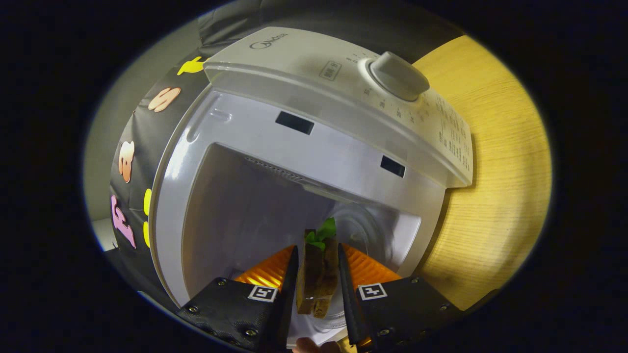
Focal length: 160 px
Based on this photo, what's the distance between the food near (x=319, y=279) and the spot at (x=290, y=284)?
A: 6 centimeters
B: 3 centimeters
B: 3 centimeters
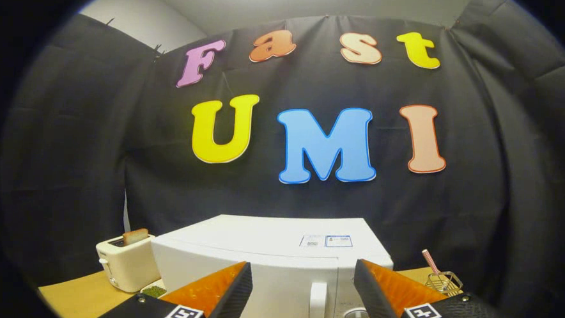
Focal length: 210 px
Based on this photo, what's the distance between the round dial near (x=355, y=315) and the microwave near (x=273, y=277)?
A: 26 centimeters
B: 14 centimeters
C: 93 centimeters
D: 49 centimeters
B: 14 centimeters
